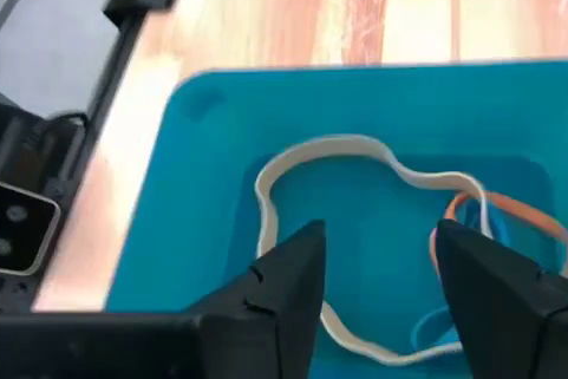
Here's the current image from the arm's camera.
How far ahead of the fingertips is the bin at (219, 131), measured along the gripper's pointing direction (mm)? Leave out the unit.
89
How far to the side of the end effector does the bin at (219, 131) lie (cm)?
left by 7.2
